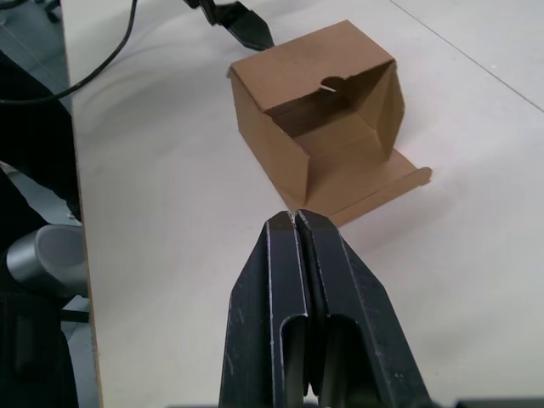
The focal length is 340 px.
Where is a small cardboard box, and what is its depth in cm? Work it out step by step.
Pixel: (341, 167)
Opposite edges: (295, 39), (362, 213)
Size in the image = √((362 - 295)² + (213 - 39)²) = 186 px
Actual size ≈ 14.4 cm
Distance = focal length × actual size / size in the image = 340 × 14.4 / 186 = 26.3 cm
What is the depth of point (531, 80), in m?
0.308
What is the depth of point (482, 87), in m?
0.310
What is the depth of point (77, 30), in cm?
43.9
